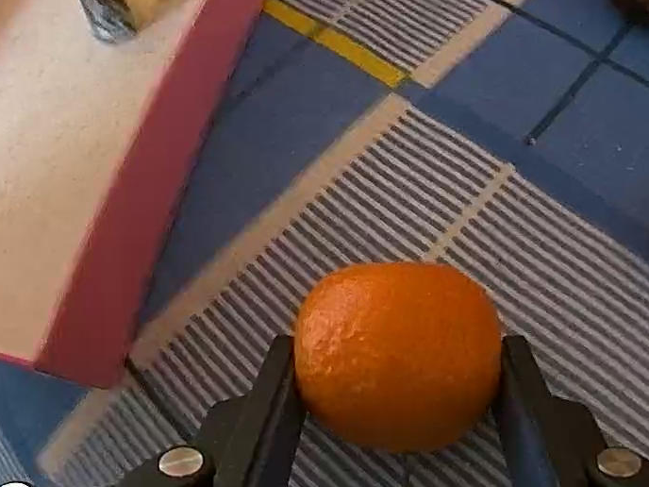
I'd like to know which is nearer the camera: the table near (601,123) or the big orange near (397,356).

The big orange.

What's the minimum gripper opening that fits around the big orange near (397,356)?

3.9 centimeters.

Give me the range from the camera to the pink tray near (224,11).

16.3 centimeters.

